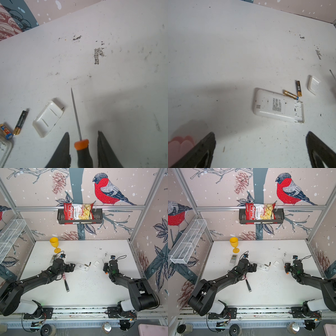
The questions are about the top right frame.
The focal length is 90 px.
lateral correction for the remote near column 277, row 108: right
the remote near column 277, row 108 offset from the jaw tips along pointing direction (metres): 0.10
